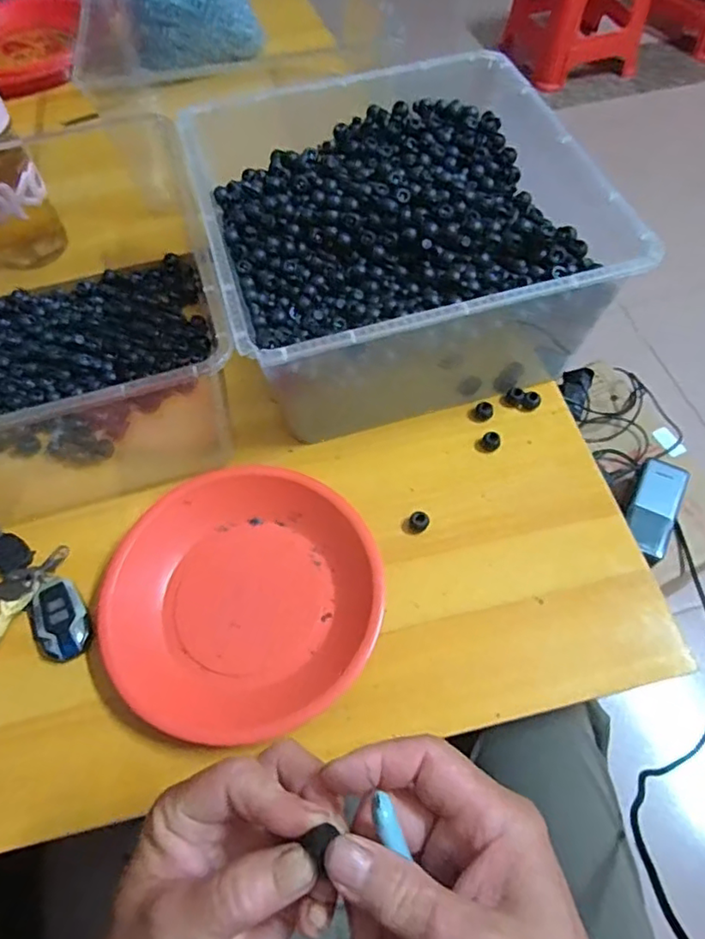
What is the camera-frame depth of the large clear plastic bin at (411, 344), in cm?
51.8
